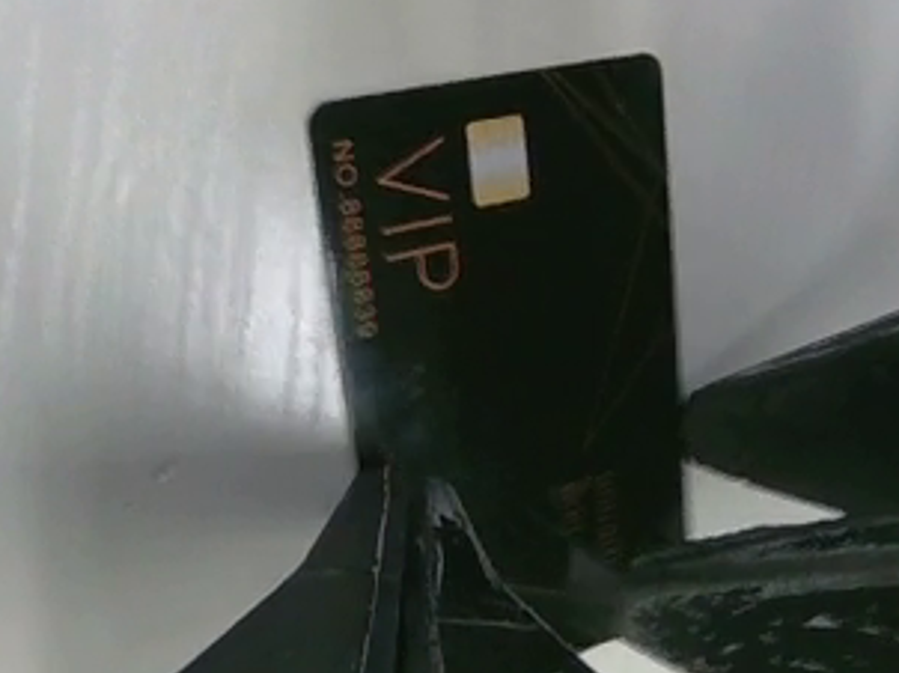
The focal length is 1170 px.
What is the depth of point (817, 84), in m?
0.174
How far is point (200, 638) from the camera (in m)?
0.145
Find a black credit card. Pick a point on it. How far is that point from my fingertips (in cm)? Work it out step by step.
Where the fingertips would meet: at (400, 509), depth ≈ 14.9 cm
Black credit card: at (492, 209), depth ≈ 15.2 cm
Ahead = object depth - fingertip depth = 15.2 - 14.9 = 0.3 cm
Right of the fingertips ≈ 1.2 cm
Down from the fingertips ≈ -3.9 cm
Distance = sqrt(ahead^2 + right^2 + down^2) = sqrt(0.3^2 + 1.2^2 + (-3.9)^2) = 4.1 cm
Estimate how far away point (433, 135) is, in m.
0.146
